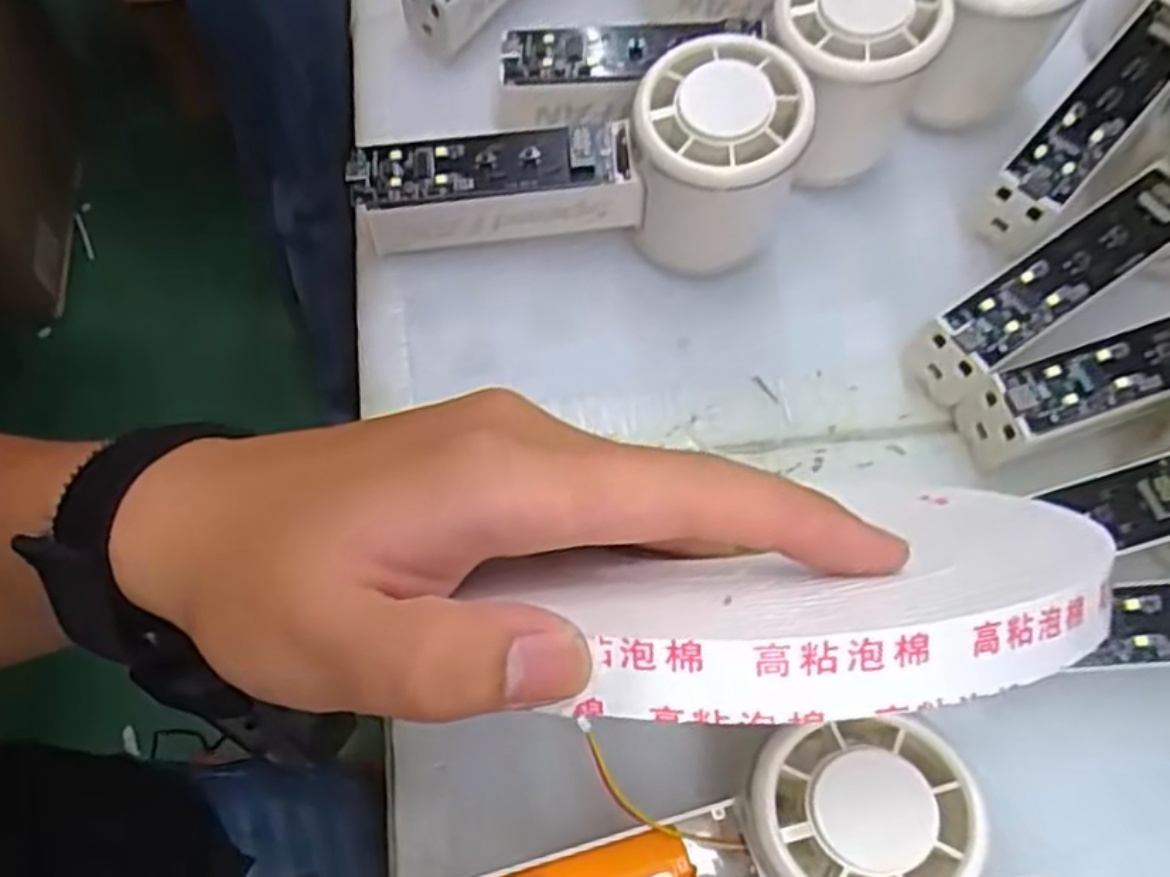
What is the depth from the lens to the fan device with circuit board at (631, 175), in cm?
31.7
